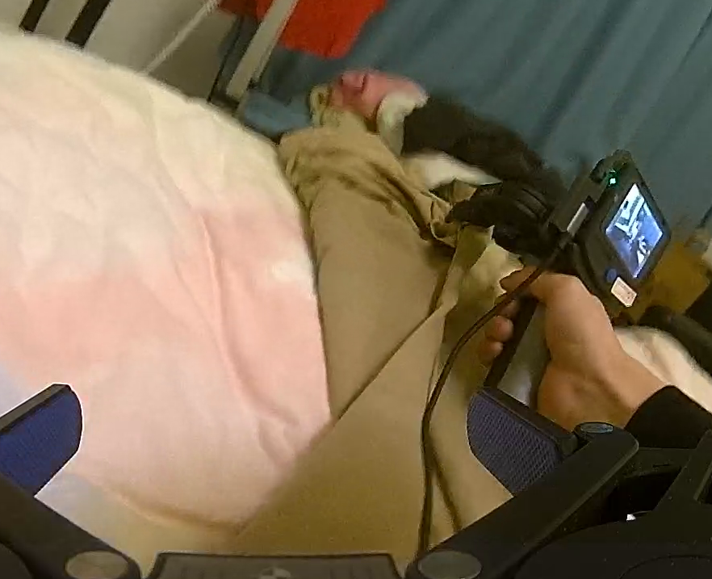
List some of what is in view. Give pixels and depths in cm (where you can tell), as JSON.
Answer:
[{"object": "trailing black cable", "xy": [425, 439]}, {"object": "long tan woven garment", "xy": [376, 299], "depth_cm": 44.3}, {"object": "red cloth", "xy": [320, 0], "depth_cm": 111.5}]

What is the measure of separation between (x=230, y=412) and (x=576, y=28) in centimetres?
161.7

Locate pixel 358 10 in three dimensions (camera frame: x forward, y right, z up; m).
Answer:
(1.126, 0.016, 0.559)

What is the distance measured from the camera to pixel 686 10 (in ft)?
4.881

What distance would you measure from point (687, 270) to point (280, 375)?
1.684m

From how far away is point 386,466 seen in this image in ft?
1.093

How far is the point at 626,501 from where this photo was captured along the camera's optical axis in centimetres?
8.5

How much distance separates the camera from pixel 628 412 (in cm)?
33.9

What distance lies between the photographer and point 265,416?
12.80 inches

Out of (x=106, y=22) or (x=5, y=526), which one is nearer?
(x=5, y=526)

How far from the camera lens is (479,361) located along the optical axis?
0.434m

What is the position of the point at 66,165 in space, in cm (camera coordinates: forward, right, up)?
(37.7, -19.9, 8.5)

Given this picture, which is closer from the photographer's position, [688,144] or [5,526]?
[5,526]

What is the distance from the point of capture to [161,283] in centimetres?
35.4

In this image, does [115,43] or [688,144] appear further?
[688,144]

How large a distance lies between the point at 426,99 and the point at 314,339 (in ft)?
3.437

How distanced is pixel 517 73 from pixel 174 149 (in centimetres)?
135.0

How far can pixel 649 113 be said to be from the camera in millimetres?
1686
